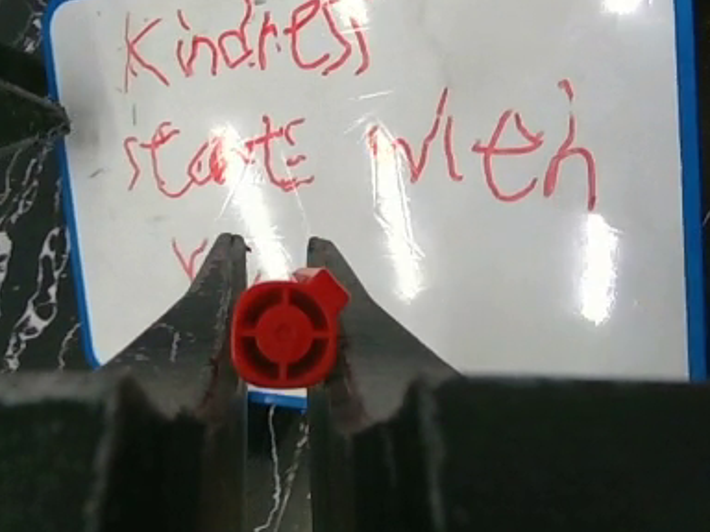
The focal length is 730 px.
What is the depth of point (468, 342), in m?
0.301
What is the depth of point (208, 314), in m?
0.101
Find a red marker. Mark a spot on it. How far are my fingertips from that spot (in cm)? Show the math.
Where the fingertips would meet: pixel (283, 261), depth: about 14.9 cm
Red marker: pixel (289, 331), depth: about 9.3 cm
Ahead = object depth - fingertip depth = 9.3 - 14.9 = -5.6 cm
Right of the fingertips: about 0.1 cm
Down from the fingertips: about 0.2 cm
Total distance = sqrt(ahead^2 + right^2 + down^2) = sqrt((-5.6)^2 + 0.1^2 + 0.2^2) = 5.6 cm
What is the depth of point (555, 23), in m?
0.273
